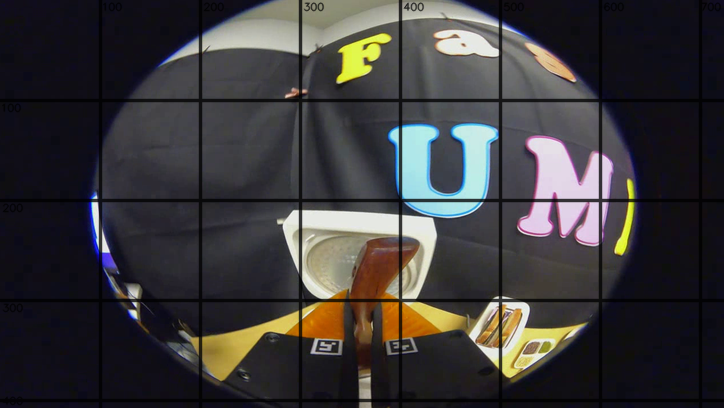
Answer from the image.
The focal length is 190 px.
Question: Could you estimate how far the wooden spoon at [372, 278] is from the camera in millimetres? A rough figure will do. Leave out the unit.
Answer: 93

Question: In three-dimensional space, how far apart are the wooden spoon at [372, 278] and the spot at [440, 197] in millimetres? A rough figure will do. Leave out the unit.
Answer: 471

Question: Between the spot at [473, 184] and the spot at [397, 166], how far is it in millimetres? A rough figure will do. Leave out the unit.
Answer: 249

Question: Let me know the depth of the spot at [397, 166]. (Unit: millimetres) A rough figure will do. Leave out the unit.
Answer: 573

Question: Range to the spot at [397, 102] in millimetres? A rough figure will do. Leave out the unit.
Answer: 530

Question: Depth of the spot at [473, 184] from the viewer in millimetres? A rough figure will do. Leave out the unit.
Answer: 435

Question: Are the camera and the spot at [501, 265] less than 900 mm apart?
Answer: yep

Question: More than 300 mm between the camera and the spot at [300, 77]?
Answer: yep

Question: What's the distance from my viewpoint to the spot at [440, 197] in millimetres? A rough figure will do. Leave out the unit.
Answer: 502

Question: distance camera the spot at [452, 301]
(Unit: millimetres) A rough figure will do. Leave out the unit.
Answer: 503

